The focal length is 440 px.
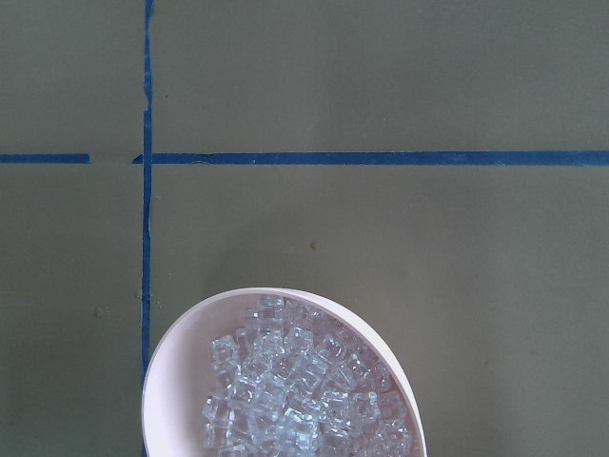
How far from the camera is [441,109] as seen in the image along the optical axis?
1.086ft

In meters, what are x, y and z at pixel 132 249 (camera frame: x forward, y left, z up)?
(0.437, 0.172, -0.023)

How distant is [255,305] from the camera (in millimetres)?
332

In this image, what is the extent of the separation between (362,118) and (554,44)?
0.464 ft

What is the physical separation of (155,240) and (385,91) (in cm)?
25.4

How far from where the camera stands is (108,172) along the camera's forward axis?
44.2cm

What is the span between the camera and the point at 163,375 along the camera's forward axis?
1.082ft

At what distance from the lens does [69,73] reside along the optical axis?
452 millimetres

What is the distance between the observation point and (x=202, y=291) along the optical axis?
16.24 inches

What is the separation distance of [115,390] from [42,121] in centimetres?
29.5

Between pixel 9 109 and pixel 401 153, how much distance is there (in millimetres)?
433

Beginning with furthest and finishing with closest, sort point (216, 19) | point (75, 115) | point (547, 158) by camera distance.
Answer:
point (75, 115), point (216, 19), point (547, 158)

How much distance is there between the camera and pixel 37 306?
0.486 metres

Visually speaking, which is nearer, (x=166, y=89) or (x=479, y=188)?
(x=479, y=188)

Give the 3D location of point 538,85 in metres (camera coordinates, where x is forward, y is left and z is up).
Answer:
(0.308, -0.163, 0.100)

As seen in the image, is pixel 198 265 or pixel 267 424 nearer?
pixel 267 424

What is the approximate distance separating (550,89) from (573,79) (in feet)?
0.050

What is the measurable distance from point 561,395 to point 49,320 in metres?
0.493

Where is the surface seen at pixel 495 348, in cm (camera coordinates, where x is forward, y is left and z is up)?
(32.7, -14.1, -9.1)

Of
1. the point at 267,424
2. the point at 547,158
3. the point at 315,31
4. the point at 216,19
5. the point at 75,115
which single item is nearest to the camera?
the point at 547,158

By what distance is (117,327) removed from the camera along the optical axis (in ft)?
1.476

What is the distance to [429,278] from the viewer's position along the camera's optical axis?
1.117 feet

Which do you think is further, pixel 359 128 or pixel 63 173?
pixel 63 173
